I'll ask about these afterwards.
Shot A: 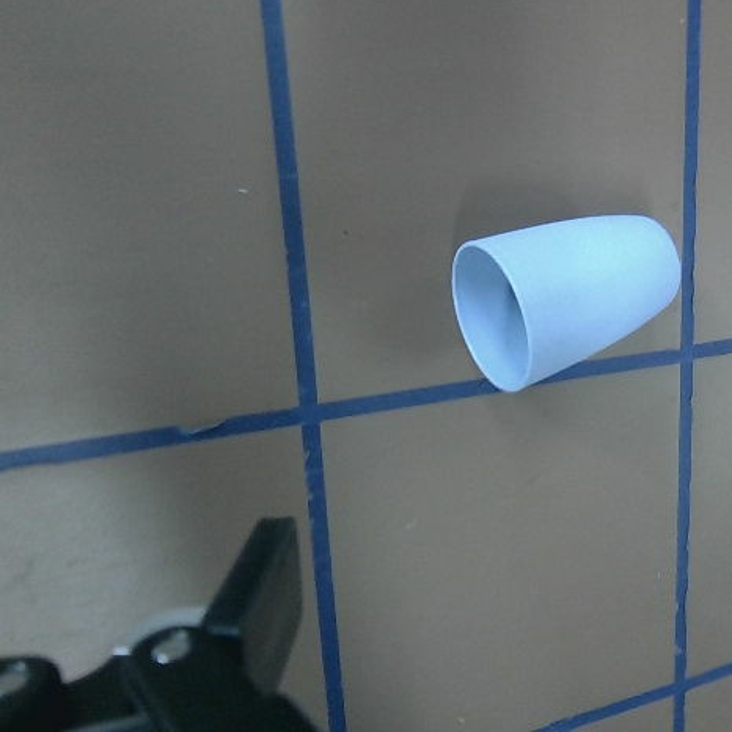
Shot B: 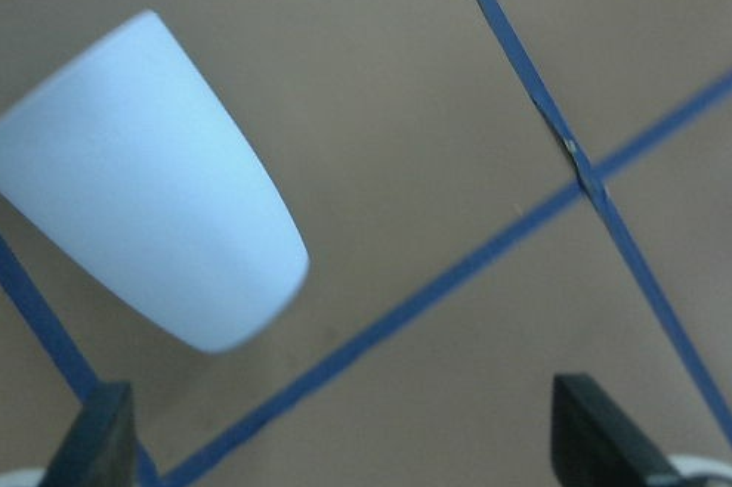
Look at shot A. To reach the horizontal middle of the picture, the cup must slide left.
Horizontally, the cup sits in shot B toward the left.
